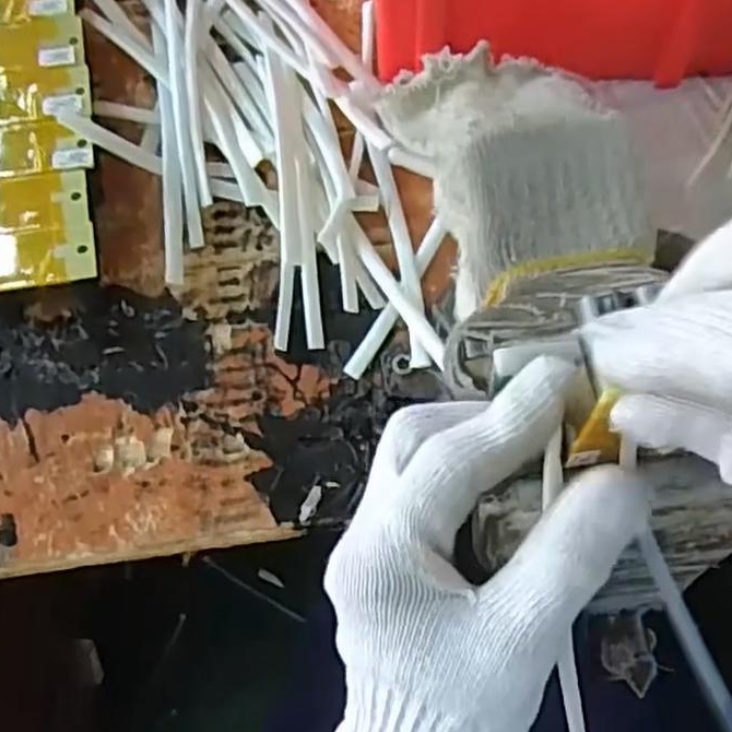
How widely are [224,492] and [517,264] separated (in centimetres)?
18.6

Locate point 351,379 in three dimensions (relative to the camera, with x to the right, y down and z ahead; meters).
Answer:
(-0.008, 0.010, 0.416)

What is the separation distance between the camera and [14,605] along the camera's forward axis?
0.816 meters

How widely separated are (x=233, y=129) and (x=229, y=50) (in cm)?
6.8

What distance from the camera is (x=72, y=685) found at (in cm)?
93.0

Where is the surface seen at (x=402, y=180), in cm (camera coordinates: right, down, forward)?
(2.1, -9.9, 46.0)

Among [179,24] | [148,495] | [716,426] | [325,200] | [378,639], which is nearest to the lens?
[716,426]

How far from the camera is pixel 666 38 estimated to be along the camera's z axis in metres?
0.457

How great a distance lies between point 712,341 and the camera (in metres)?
0.168

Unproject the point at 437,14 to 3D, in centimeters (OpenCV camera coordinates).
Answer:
(3.7, -17.1, 42.8)

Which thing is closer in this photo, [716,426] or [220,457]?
[716,426]

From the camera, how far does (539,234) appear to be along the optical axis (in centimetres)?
31.5

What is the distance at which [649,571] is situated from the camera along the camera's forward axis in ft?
0.857

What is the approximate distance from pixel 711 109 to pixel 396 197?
191mm

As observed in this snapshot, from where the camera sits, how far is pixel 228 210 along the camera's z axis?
45.9 cm

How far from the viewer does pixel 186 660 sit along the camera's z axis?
42.66 inches

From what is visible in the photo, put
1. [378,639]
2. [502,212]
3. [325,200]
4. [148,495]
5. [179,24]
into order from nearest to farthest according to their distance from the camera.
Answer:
[378,639]
[502,212]
[148,495]
[325,200]
[179,24]

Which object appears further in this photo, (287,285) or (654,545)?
(287,285)

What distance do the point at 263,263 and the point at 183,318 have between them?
53 mm

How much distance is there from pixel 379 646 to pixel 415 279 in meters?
0.231

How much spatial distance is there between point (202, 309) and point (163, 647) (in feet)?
2.602

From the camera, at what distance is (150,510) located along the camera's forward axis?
1.285 ft

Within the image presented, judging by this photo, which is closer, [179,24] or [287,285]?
[287,285]
